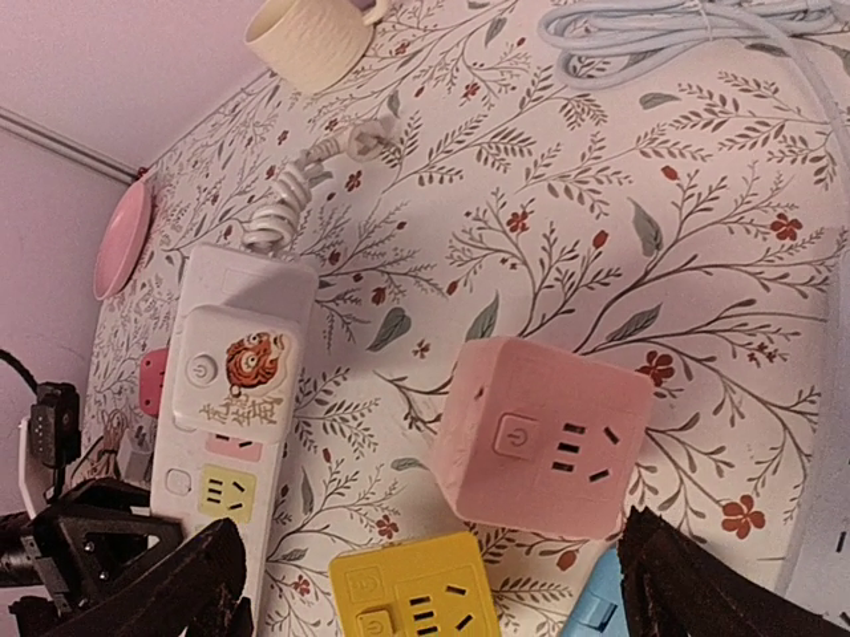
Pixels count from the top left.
Rotating the picture 90 degrees counterclockwise, which would sit farther right, the pink plug at (545,425) or the adapter at (417,589)?
The adapter

With y growing downward, would a filter keeping objects whose y is greater than the y of the pink plug at (545,425) keep the adapter at (417,589)?
Yes

Suppose the adapter at (417,589) gets towed away from the pink plug at (545,425). Which side of the adapter at (417,589) is at the back, left or right?
Right

